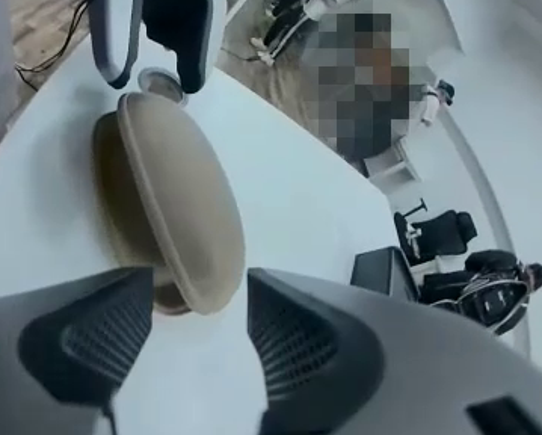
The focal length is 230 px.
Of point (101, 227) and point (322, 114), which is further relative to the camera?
point (322, 114)

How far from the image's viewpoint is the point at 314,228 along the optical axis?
0.369 meters

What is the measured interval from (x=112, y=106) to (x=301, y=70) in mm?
3936

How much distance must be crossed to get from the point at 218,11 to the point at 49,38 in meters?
1.349

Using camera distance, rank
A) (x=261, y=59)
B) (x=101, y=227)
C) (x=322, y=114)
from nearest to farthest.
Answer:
(x=101, y=227)
(x=261, y=59)
(x=322, y=114)

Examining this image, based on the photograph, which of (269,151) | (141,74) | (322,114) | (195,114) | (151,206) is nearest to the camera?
(151,206)

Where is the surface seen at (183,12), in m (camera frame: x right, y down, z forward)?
(-0.061, -0.165, 0.126)

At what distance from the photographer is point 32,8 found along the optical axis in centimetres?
42.8

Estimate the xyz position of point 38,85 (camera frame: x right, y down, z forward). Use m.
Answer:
(-1.000, -0.536, 0.528)

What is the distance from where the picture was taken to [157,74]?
0.723 feet

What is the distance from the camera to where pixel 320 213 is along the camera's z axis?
1.313 ft

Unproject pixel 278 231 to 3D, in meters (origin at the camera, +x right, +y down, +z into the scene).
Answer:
(0.010, 0.018, 0.301)

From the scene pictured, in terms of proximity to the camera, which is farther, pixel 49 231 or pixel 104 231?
pixel 104 231

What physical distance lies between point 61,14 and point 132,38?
158.5 cm

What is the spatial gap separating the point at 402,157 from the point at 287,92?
1.717m

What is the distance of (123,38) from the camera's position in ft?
0.268

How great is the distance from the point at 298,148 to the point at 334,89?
385.2 cm

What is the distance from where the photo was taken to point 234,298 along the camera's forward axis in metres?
0.222

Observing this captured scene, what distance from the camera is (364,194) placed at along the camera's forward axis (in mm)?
627

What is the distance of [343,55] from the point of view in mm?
3156

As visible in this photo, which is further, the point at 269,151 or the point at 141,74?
the point at 269,151

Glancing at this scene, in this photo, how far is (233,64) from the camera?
1.910 metres

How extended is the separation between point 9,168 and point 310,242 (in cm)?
35.5
